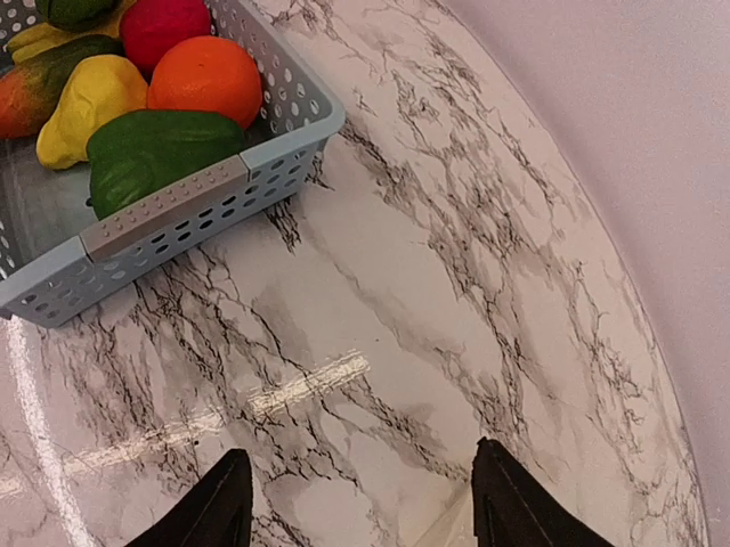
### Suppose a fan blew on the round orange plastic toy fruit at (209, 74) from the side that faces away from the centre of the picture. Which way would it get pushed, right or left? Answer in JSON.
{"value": "right"}

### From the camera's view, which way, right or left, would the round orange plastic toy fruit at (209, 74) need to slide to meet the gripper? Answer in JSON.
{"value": "right"}

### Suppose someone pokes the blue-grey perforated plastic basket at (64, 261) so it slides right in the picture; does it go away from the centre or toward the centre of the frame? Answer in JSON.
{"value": "toward the centre"}

